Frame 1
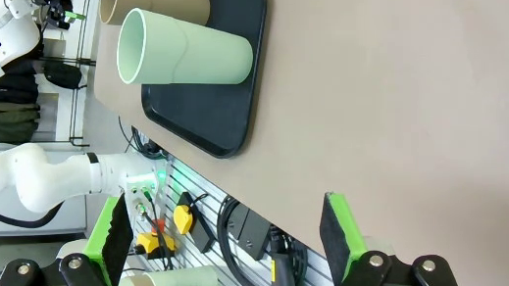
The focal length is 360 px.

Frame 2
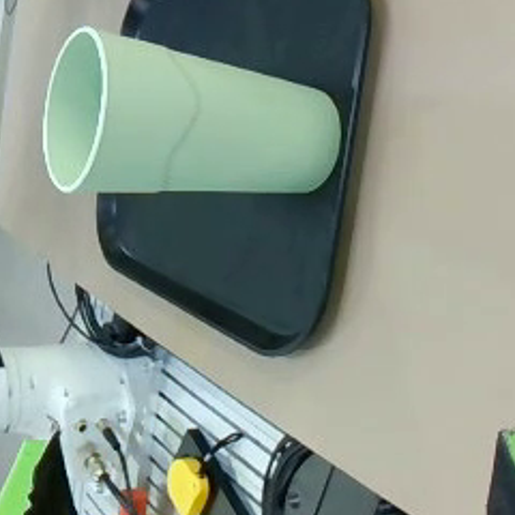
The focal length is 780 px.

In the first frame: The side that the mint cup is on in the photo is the left.
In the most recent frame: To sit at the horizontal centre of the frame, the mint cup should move right.
